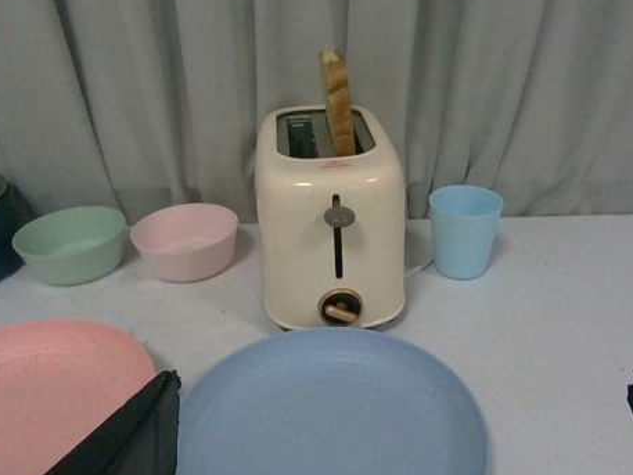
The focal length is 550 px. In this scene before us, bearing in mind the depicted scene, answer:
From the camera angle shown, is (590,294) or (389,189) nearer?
(389,189)

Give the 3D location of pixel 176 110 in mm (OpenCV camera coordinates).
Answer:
(-156, -143, 627)

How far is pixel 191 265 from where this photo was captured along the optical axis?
0.591m

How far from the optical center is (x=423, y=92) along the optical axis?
614 mm

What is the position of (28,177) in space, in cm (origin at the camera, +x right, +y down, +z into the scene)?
(-34.7, -7.2, 67.6)

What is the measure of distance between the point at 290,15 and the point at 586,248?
0.424 m

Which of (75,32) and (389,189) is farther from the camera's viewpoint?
(75,32)

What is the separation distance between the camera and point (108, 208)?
67.2 centimetres

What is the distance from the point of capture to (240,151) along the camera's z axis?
2.119 ft

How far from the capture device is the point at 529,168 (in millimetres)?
660

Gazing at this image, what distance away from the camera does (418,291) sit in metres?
0.575

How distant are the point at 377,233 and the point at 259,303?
169 mm

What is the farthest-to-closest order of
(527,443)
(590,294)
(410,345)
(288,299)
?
(590,294), (288,299), (410,345), (527,443)

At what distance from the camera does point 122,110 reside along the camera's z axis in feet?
2.076

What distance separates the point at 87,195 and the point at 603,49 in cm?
61.9

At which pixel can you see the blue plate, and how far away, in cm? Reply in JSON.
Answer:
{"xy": [330, 452], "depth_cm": 39.5}

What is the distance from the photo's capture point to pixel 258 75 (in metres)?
0.595

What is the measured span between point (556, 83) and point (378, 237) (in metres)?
0.306
